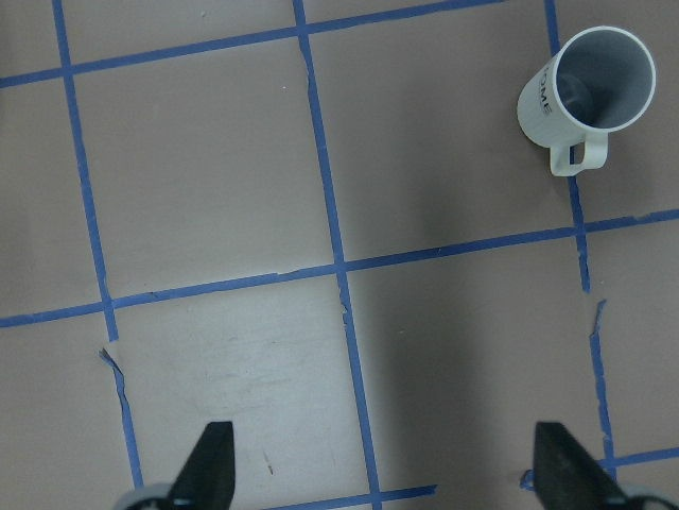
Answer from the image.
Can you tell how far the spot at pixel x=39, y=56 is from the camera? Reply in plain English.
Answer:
I'd estimate 49.0 cm.
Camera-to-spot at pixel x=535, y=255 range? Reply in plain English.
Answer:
About 48.9 cm from the camera.
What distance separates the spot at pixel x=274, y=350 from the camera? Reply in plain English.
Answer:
Roughly 49.7 cm.
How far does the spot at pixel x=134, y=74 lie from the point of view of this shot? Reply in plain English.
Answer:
Depth: 48.9 cm.
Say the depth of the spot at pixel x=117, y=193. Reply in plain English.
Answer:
Roughly 49.4 cm from the viewpoint.
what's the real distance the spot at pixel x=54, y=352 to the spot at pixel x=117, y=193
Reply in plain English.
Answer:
Approximately 17.4 cm.
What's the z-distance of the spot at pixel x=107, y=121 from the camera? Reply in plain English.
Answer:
Close to 49.1 cm.
